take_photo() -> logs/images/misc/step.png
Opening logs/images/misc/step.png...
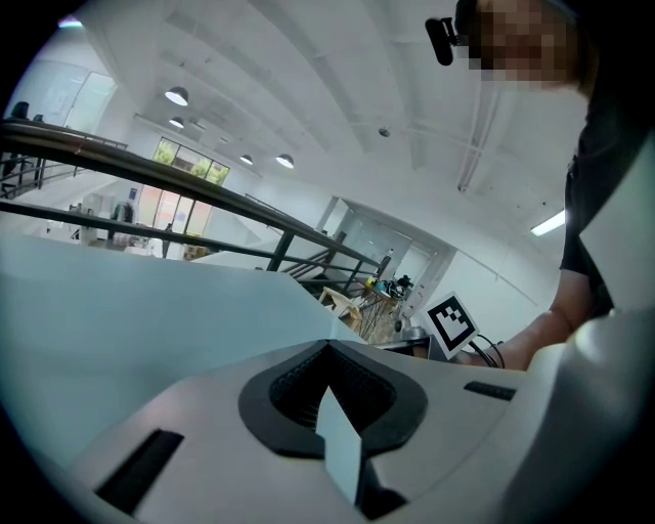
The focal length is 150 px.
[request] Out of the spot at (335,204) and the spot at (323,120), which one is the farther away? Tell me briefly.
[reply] The spot at (335,204), by depth.
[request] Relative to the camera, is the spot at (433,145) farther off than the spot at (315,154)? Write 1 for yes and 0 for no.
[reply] 0
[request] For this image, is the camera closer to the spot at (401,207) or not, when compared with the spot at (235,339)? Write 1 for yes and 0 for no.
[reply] 0
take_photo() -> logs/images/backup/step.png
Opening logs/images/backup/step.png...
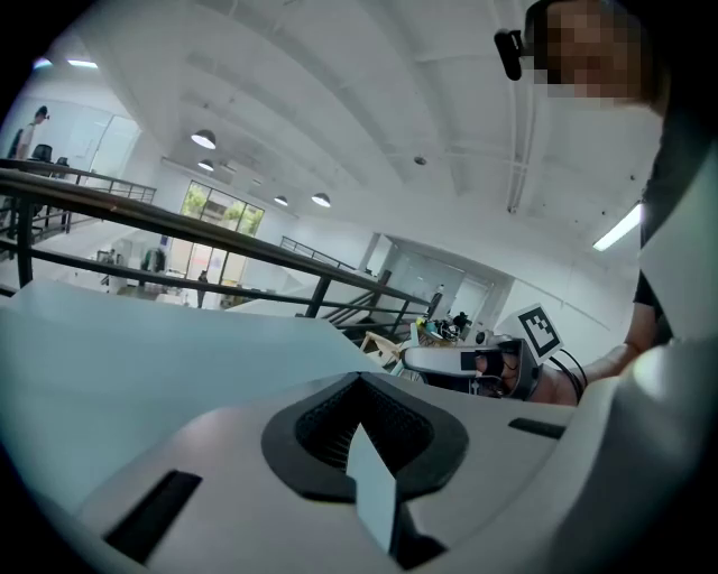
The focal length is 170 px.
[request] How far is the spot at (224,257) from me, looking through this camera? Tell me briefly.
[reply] Looks like 6.30 meters.
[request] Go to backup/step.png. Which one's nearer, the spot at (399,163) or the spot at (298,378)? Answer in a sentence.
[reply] The spot at (298,378) is closest.
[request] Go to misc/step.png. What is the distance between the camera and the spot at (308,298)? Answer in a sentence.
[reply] Its depth is about 0.72 meters.
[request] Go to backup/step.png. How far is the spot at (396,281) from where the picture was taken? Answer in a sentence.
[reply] I'd estimate 5.59 meters.
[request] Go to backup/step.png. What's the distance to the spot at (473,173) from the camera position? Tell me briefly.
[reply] Roughly 2.55 meters from the viewpoint.
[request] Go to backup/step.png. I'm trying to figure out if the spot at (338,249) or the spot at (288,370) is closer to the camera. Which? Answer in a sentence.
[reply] The spot at (288,370) sits closer.
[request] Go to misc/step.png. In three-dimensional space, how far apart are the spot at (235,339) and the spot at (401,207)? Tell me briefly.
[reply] Just about 3.97 meters.
